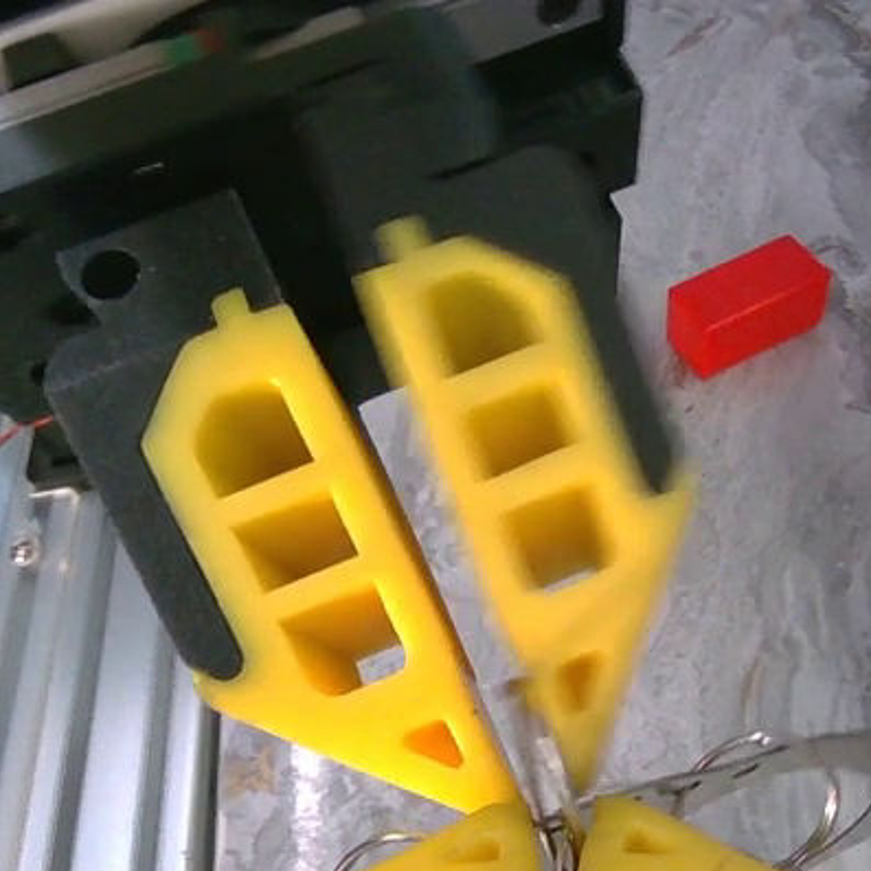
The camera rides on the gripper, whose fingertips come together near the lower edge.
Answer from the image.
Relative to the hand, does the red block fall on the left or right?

right

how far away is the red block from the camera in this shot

33.7 cm

